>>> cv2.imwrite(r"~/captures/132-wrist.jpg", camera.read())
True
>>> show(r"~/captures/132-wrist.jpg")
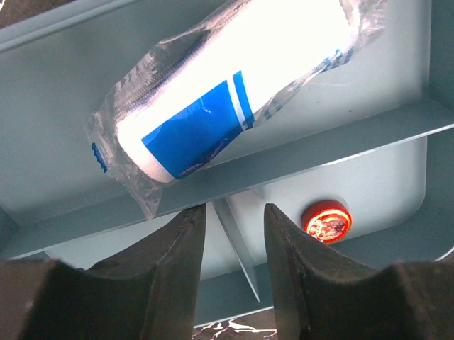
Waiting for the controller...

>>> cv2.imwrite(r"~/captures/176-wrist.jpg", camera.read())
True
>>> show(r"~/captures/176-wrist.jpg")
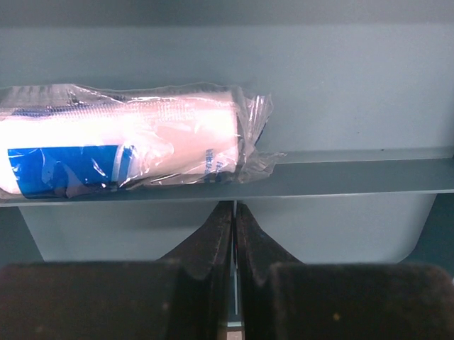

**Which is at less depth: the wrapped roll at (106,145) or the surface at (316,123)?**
The wrapped roll at (106,145)

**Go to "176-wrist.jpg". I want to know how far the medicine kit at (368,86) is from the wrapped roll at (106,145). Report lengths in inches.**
About 3.9 inches

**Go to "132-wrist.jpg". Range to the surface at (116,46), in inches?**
About 4.5 inches

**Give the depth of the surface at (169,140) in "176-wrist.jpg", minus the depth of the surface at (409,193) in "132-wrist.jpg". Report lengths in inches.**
-2.2 inches

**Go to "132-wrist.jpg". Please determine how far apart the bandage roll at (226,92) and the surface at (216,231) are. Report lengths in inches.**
About 3.5 inches

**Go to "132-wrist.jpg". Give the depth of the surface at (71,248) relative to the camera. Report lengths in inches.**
About 6.6 inches

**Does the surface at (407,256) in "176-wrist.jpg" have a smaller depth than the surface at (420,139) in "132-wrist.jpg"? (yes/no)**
No

